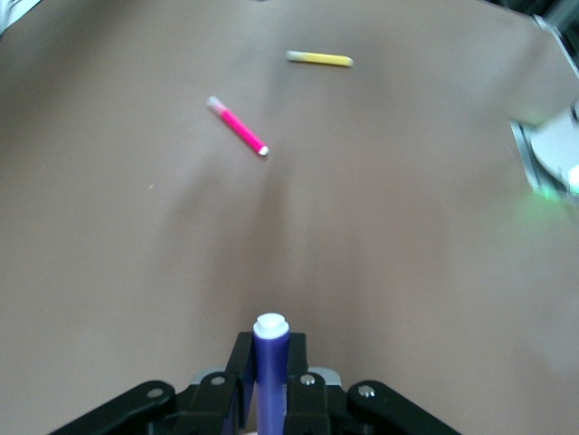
Input: Distance between the spot at (223, 293) and the purple pen at (270, 363) please
[millimetres]
Output: 237 mm.
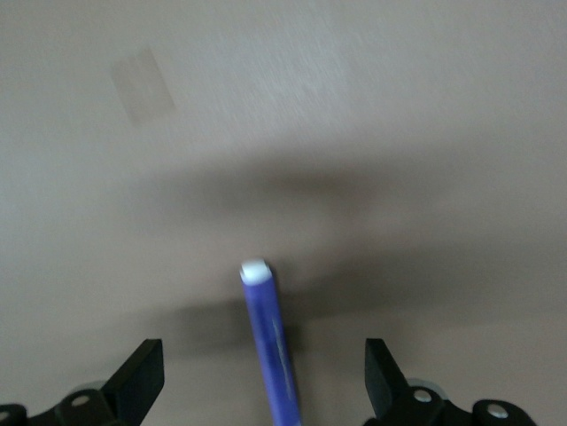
Input: Distance between the purple pen at (270, 342) and the spot at (151, 390) please
[millimetres]
Output: 62 mm.
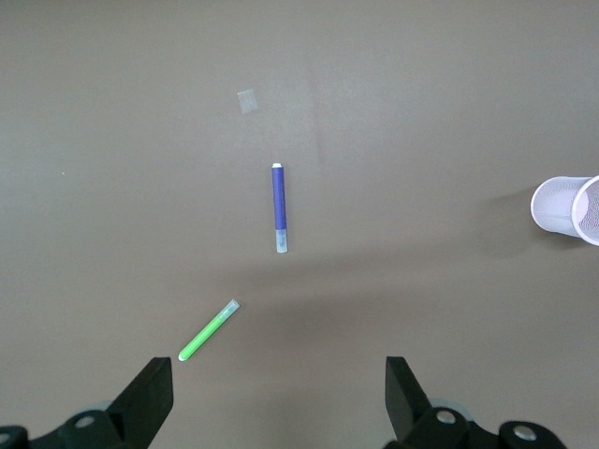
Input: Distance between the purple pen at (279, 207) and the green pen at (207, 332) please
[millimetres]
Output: 230 mm.
